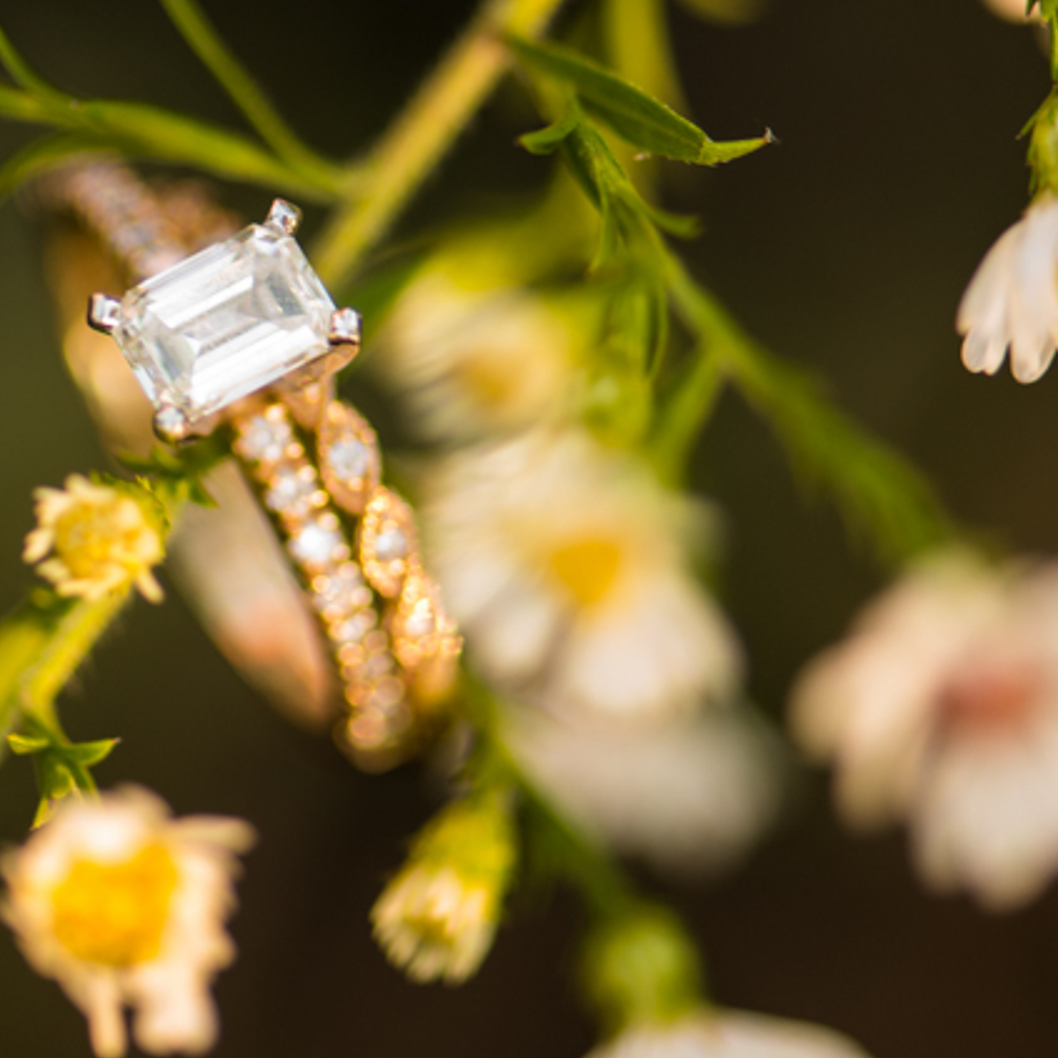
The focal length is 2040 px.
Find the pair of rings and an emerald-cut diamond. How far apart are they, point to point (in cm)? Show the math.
Pair of rings: at (283, 436), depth ≈ 6.0 cm
Emerald-cut diamond: at (226, 323), depth ≈ 6.0 cm
Difference across the image ≈ 0.4 cm
Depth difference = 6.0 − 6.0 = 0.0 cm
Total distance = √(difference across the image² + depth difference²) = √(0.4² + 0.0²) = 0.4 cm
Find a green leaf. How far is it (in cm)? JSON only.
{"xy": [631, 108], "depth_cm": 5.8}
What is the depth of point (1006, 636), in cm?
8.8
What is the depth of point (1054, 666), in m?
0.089
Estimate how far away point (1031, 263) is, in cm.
5.7
